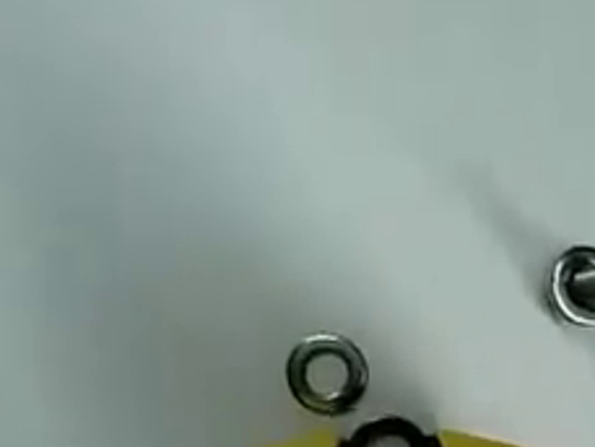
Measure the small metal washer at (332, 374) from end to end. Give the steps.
True span: about 2.0 cm
Edges: (287, 374), (367, 374)
Span in the image = 367 - 287 = 80 px
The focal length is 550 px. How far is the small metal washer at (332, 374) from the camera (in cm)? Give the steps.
Depth = focal length * true span / span in the image = 550 * 2.0 / 80 = 13.8 cm
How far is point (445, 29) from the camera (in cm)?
15.0
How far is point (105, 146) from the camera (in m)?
0.14
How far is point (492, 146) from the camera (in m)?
0.14
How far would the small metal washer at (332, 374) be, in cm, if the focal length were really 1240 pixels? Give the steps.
Depth = focal length * true span / span in the image = 1240 * 2.0 / 80 = 31.0 cm
